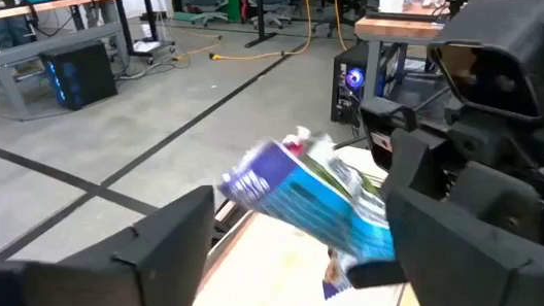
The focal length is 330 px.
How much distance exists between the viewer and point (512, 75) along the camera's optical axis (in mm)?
132

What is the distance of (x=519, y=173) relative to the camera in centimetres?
14.0

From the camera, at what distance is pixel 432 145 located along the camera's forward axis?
17.0cm

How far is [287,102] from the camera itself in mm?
2801

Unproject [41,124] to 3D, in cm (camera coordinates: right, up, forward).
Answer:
(-190.7, 24.0, 273.4)

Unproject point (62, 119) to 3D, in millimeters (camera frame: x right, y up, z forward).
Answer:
(-1784, 291, 2811)

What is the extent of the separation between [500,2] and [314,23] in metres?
4.93

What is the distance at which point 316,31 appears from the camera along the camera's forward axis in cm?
463.5

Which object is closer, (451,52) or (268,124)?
(451,52)

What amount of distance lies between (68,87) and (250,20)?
3.22 m

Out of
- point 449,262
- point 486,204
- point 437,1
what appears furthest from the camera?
point 437,1

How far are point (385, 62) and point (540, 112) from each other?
6.957ft

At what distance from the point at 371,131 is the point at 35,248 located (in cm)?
186.4

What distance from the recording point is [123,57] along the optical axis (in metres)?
3.49

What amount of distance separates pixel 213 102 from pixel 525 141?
283.8 centimetres

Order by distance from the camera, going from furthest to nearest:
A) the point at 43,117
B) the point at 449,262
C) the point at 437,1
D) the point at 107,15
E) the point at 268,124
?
the point at 107,15, the point at 43,117, the point at 268,124, the point at 437,1, the point at 449,262

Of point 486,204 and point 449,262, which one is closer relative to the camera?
point 449,262

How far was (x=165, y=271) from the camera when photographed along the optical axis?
7.1 cm

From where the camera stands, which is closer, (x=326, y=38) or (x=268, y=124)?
(x=268, y=124)

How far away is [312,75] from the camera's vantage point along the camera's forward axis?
3273 mm

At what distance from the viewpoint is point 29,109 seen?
2.97 metres

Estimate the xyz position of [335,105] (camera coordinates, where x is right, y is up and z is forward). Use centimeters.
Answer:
(44.3, 33.3, 232.3)
